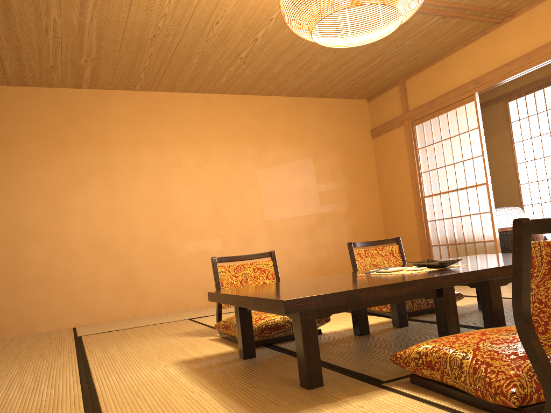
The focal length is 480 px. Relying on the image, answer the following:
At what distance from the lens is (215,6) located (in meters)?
3.75

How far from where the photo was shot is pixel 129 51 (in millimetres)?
4359

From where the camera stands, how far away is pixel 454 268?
91.9 inches

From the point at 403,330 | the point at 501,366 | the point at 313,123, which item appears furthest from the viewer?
the point at 313,123

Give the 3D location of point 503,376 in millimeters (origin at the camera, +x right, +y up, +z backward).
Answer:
(634, -445, -1325)

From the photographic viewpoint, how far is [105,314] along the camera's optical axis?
495 cm

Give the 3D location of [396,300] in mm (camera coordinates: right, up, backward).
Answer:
(515, -359, -2032)

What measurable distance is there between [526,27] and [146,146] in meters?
3.97

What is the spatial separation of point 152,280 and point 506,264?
3.86 m

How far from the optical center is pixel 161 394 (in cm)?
196

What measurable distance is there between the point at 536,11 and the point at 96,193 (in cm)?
458

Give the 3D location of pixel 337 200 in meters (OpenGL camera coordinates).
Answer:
(0.81, 0.21, -6.24)

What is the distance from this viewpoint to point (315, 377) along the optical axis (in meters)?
1.81

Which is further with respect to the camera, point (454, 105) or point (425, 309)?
point (454, 105)

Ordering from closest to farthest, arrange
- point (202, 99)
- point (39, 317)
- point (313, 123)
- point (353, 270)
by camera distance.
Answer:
point (353, 270) → point (39, 317) → point (202, 99) → point (313, 123)

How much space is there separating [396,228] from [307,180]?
133cm

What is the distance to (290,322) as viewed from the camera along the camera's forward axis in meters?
2.81

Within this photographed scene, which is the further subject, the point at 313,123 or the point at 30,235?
the point at 313,123

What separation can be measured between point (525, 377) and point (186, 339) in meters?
2.42

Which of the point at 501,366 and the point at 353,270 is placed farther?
the point at 353,270

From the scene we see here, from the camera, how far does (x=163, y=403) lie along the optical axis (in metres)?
1.83

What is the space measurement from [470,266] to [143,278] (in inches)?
147

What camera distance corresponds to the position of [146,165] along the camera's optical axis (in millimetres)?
5302
